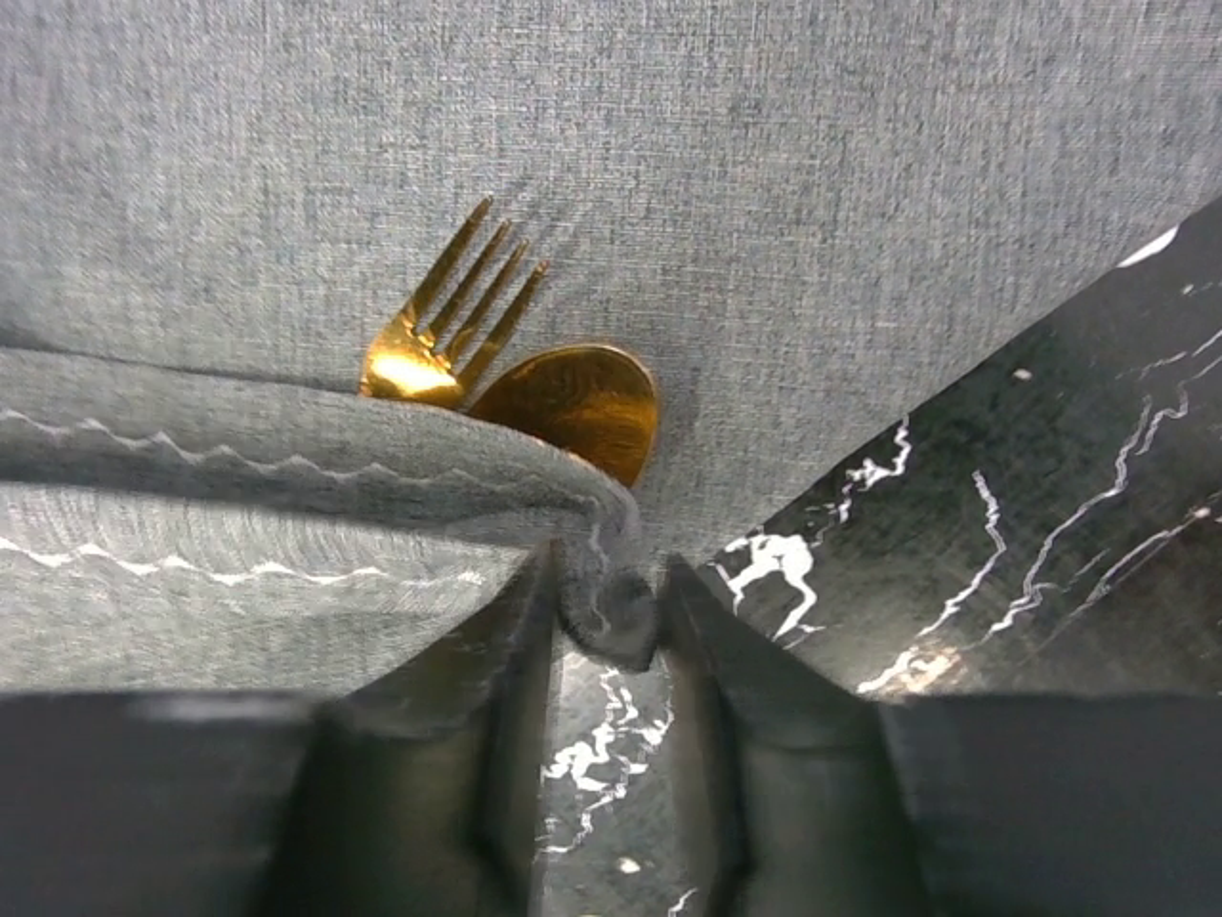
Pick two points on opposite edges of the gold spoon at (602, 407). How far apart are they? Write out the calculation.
True span ~ 3.9 cm
Edge pixels: (514, 368), (655, 431)
Span in pixels = sqrt((655 - 514)**2 + (431 - 368)**2) = 154 px
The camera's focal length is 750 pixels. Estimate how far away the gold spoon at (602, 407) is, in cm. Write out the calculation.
Distance from the camera = focal length * true span / span in pixels = 750 * 3.9 / 154 = 19.0 cm
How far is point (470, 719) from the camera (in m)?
0.067
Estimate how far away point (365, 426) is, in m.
0.188
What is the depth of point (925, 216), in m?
0.171
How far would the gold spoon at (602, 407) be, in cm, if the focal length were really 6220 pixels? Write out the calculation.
Distance from the camera = focal length * true span / span in pixels = 6220 * 3.9 / 154 = 157.5 cm
